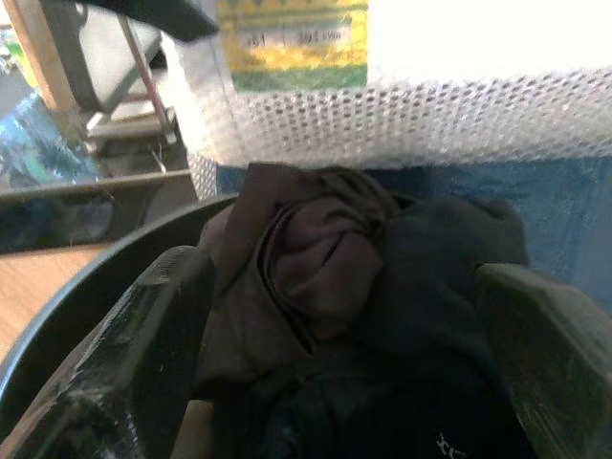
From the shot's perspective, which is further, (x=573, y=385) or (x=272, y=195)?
(x=272, y=195)

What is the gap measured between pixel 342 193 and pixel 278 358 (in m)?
0.100

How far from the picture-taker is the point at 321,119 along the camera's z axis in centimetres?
25.1

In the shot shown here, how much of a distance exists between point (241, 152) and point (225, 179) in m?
0.039

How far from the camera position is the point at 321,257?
191mm

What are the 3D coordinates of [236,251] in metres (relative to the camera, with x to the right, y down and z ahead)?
(-0.038, 0.012, 0.208)

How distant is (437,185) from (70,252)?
18.81 inches

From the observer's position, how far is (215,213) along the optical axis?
0.994ft

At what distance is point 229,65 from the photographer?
0.227 metres

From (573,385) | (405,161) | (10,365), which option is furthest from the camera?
(405,161)

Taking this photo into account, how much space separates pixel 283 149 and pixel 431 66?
0.110 m

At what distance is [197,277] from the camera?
8.6 cm

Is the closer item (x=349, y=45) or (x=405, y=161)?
(x=349, y=45)

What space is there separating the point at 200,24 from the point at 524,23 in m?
0.174

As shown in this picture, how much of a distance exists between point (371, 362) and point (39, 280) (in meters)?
0.543

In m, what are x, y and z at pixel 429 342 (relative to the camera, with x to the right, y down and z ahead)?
(0.057, 0.053, 0.176)

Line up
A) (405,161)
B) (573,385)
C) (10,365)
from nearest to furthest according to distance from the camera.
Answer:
(573,385)
(10,365)
(405,161)

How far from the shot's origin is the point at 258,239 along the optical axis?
20.4 centimetres

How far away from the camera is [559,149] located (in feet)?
0.911

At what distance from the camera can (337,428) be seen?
0.607ft

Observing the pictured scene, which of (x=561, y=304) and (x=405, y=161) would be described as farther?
(x=405, y=161)

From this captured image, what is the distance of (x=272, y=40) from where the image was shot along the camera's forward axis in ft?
0.701

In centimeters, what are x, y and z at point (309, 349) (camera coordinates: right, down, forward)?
(0.2, 6.3, 19.9)
